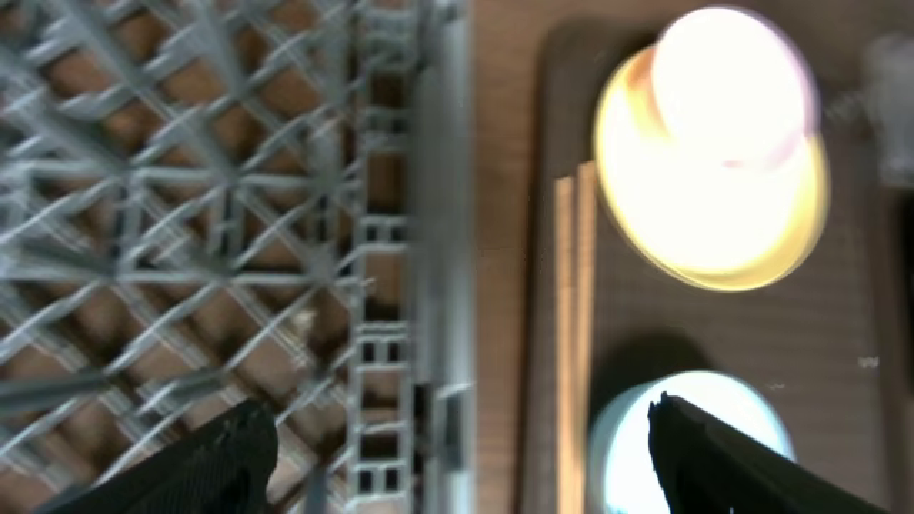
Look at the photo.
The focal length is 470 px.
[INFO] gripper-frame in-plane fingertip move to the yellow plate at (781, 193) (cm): right 24.5 / down 3.8
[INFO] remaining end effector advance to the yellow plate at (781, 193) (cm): 26.7
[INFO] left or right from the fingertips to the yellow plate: right
